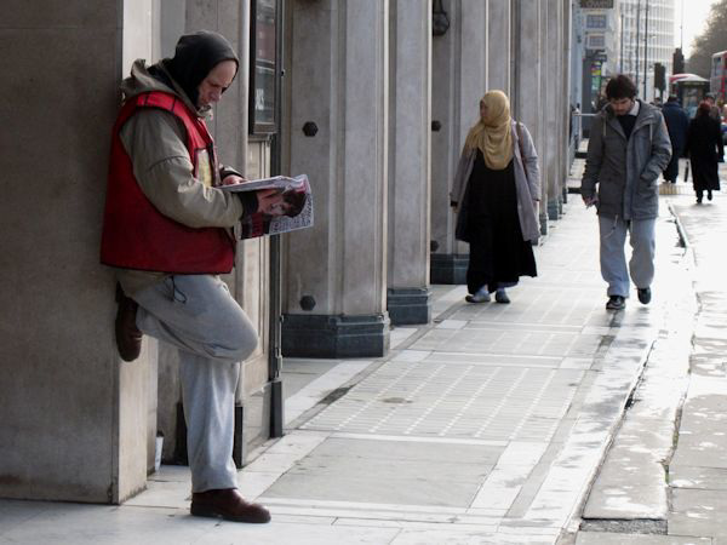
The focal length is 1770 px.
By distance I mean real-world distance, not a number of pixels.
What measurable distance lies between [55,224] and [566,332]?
6.39m

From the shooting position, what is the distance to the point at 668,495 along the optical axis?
691cm

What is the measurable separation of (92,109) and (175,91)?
400 millimetres

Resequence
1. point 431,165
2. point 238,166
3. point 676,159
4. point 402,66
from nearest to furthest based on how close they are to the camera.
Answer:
point 238,166 → point 402,66 → point 431,165 → point 676,159

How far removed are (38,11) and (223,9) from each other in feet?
3.60

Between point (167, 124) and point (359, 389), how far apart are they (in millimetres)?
3825

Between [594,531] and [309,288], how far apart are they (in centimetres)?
478

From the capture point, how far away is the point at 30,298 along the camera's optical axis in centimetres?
650

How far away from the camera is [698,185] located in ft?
97.6

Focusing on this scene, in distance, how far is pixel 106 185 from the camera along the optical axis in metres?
6.43

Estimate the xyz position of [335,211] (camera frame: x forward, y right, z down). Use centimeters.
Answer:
(1081, -17, -37)

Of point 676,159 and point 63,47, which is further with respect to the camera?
point 676,159

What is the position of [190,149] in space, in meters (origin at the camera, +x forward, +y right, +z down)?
(6.14, -0.60, -0.43)

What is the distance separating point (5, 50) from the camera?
6.48 metres

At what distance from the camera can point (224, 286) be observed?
632 centimetres

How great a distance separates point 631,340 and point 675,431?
3.47 meters

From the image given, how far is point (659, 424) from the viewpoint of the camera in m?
8.56

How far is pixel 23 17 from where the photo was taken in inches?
254

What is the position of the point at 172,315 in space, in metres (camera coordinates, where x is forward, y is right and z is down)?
(6.17, -0.67, 0.15)

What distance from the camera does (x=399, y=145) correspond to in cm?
1279

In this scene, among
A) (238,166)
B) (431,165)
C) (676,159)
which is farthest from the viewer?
(676,159)

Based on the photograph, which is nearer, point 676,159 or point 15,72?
point 15,72
